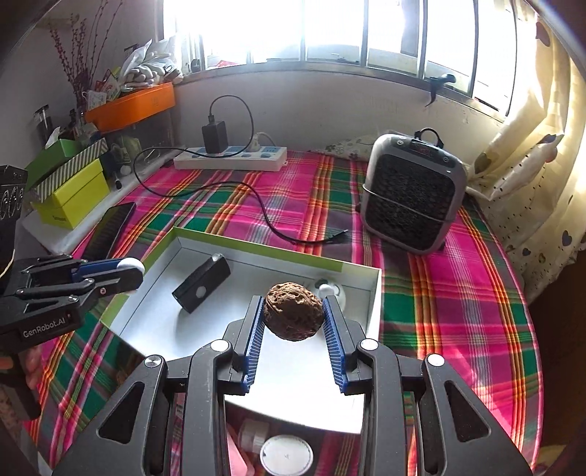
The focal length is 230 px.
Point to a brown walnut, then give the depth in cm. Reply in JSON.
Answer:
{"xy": [294, 314], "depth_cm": 10.1}

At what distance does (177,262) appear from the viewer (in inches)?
9.88

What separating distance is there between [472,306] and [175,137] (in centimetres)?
79.0

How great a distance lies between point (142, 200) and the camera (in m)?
0.36

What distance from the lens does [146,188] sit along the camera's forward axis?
0.40m

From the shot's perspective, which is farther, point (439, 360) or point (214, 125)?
point (214, 125)

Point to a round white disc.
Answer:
[285, 456]

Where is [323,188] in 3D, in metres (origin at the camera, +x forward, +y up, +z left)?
(0.373, 0.097, -0.056)

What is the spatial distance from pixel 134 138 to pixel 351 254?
0.58 metres

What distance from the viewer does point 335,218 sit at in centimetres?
31.0

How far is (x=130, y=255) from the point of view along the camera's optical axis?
264 millimetres

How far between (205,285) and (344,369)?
0.17 m

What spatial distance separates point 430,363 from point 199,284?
0.651ft

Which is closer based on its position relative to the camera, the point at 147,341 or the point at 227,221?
the point at 147,341

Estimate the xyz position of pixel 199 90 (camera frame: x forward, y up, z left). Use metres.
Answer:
(0.474, 0.425, 0.253)

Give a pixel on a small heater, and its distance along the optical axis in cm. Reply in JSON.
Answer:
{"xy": [412, 193], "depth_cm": 21.5}

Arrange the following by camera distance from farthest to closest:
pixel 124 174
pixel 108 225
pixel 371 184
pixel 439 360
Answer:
pixel 124 174, pixel 108 225, pixel 371 184, pixel 439 360

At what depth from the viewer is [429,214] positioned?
21.2cm

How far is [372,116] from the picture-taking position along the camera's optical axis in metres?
0.43

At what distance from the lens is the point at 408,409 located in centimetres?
13.2
